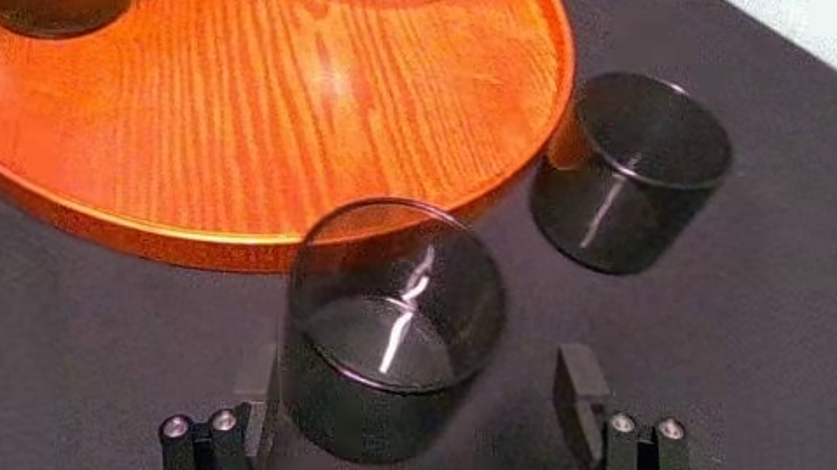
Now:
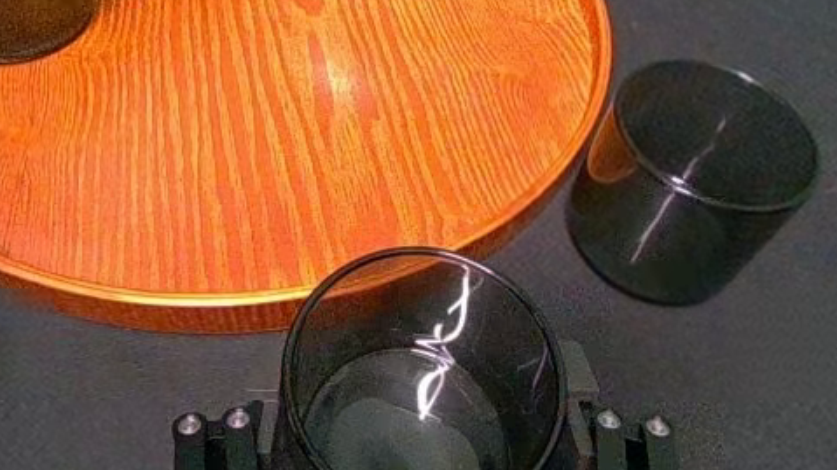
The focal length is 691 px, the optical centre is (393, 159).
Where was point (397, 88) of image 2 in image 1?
[391, 84]
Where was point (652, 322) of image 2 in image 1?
[596, 284]
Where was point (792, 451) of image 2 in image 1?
[702, 387]
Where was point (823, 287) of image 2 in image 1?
[736, 266]
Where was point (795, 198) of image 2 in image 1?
[711, 179]
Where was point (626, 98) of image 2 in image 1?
[584, 98]
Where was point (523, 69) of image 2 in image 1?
[498, 76]
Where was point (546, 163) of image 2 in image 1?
[514, 153]
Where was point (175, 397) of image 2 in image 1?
[201, 316]
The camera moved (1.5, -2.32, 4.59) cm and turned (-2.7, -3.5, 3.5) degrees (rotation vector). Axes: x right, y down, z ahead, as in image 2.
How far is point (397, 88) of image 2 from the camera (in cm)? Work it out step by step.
Match in image 1: (391, 84)
Lens distortion: small
Corrected for the turn = (391, 84) rotated by (2.7, 3.5, -3.5) degrees = (428, 50)
Parallax in y = 50 - 88 = -38 px
Pixels from centre = 50 - 159 = -109 px
Depth = (focal length * move down - pixels from centre * move ahead) / parallax = (691 * (-2.32) - (-109) * 4.59) / (-38) = (-1603.12 - (-500.31)) / (-38) = -1102.81 / (-38) = 29.0 cm
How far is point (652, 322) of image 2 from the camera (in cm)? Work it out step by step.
Match in image 1: (596, 284)
Lens distortion: small
Corrected for the turn = (596, 284) rotated by (2.7, 3.5, -3.5) degrees = (648, 239)
Parallax in y = 239 - 322 = -83 px
Pixels from centre = 239 - 159 = 80 px
Depth = (focal length * move down - pixels from centre * move ahead) / parallax = (691 * (-2.32) - 80 * 4.59) / (-83) = (-1603.12 - 367.2) / (-83) = -1970.32 / (-83) = 23.7 cm
